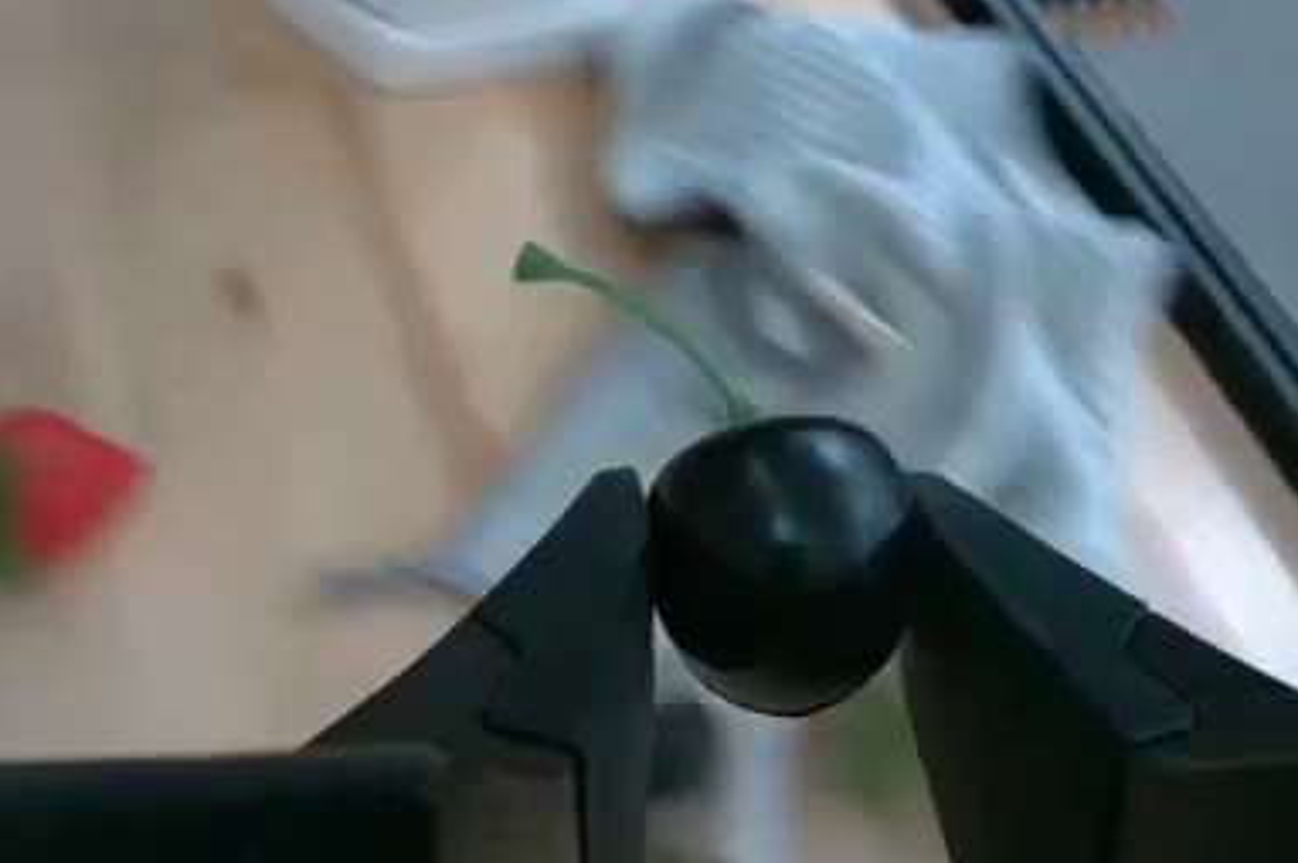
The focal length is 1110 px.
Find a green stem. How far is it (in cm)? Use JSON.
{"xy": [545, 266], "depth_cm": 31.4}
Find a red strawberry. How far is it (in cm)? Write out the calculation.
Pixel: (76, 473)
Opposite edges: (34, 409), (94, 531)
Span in the image = sqrt((94 - 34)**2 + (531 - 409)**2) = 136 px
Actual span ~ 2.8 cm
Distance from the camera = focal length * actual span / span in the image = 1110 * 2.8 / 136 = 22.9 cm
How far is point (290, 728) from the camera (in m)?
0.234
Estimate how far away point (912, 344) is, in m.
0.285
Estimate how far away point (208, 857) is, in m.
0.034
